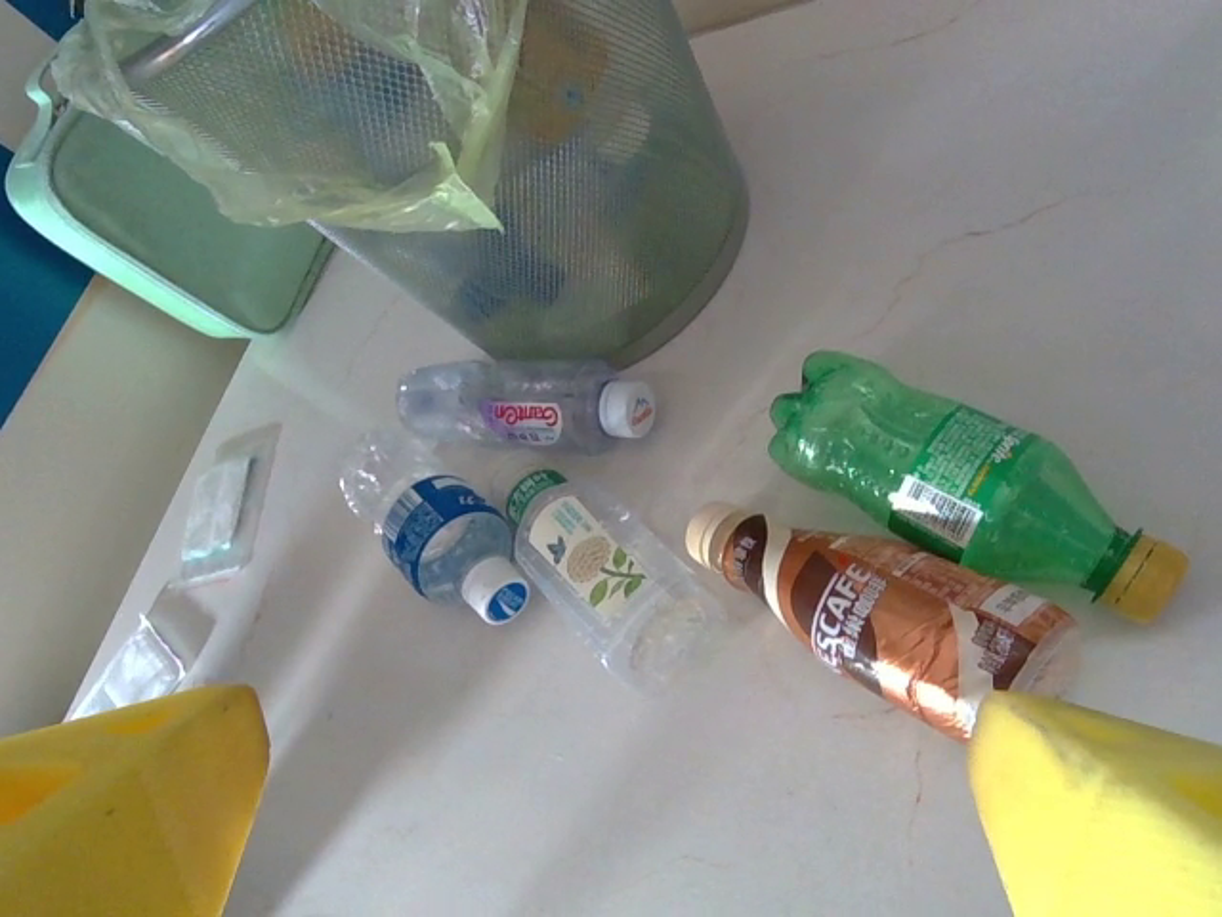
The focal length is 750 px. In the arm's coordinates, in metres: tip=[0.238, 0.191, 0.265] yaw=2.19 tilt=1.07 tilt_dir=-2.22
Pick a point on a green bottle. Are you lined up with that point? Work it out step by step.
Green bottle: pixel (961, 482)
Where the gripper would land if lowered straight down: (934, 839)
Gap right in the picture ≈ 0.040 m
Gap up in the picture ≈ 0.116 m
Picture right, in the arm's axes = (cos(yaw), sin(yaw)) = (cos(2.19), sin(2.19)) = (-0.580, 0.814)
Picture up, in the arm's axes = (-sin(yaw), cos(yaw)) = (-0.814, -0.580)
Move = gap right · picture right + gap up · picture up = 0.040 · (-0.580, 0.814) + 0.116 · (-0.814, -0.580) = (-0.118, -0.035) m
Goal = tip + move = (0.238, 0.191) + (-0.118, -0.035) = (0.120, 0.156) m
Length of the move = √((-0.118)² + (-0.035)²) = 0.123 m
Lined up (within 0.02 m)? 0.123 ≥ 0.02, so no
